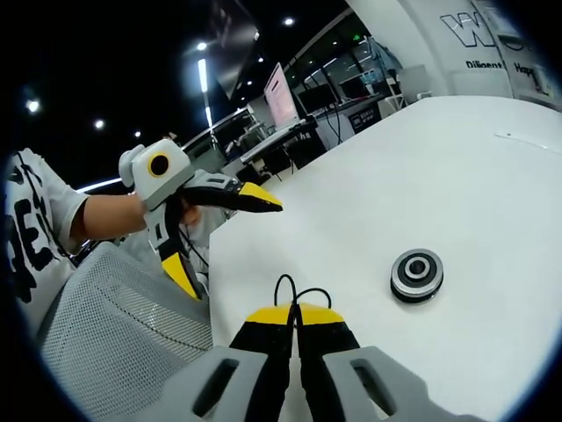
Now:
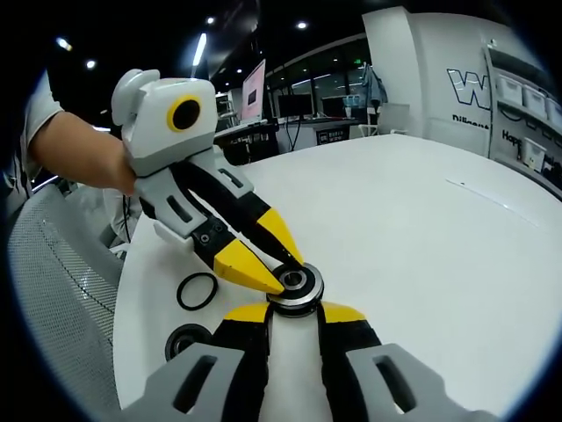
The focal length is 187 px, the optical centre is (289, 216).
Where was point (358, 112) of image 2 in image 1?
[379, 86]
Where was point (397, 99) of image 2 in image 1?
[410, 62]
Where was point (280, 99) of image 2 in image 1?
[301, 97]
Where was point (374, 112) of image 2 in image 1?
[394, 81]
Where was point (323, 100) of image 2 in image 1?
[341, 85]
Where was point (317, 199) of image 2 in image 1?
[394, 185]
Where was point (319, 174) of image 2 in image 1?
[381, 159]
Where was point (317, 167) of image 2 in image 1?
[375, 152]
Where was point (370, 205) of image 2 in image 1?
[444, 179]
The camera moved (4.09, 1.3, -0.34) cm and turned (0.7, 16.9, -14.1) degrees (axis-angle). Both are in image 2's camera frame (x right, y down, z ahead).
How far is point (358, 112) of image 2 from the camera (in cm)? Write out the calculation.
In image 1: (379, 86)
Lens distortion: too large to triangulate
Depth ≈ 206.3 cm
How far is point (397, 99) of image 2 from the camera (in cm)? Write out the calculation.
In image 1: (410, 62)
Lens distortion: too large to triangulate
Depth ≈ 165.6 cm
